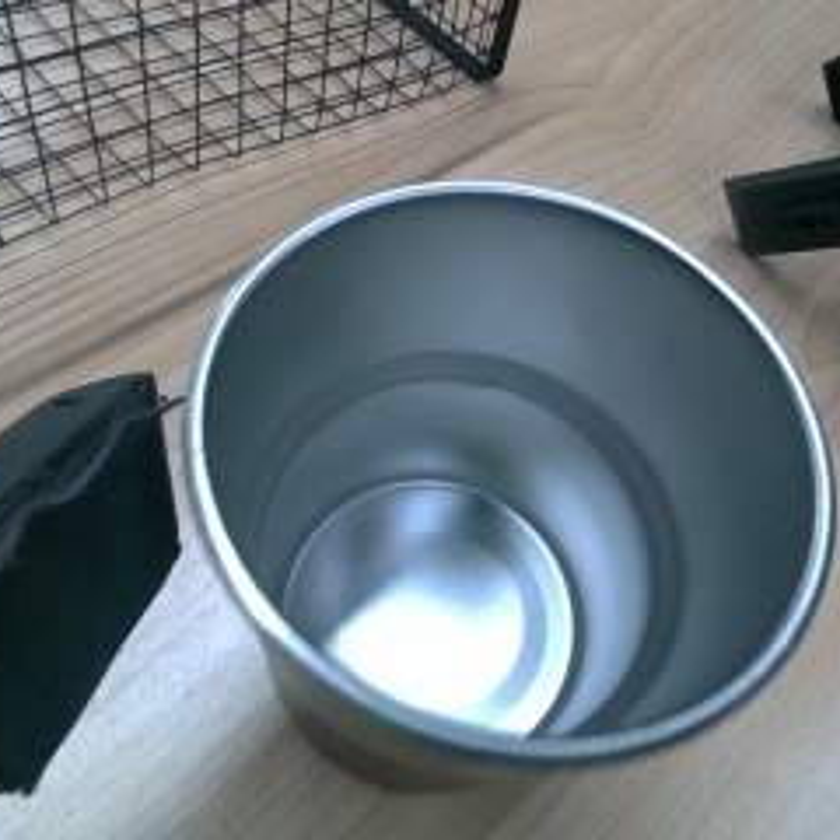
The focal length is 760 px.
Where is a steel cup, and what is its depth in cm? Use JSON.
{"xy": [512, 474], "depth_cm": 14.7}
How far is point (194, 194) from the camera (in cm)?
21.2
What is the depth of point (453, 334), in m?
0.13
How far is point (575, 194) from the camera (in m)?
0.24
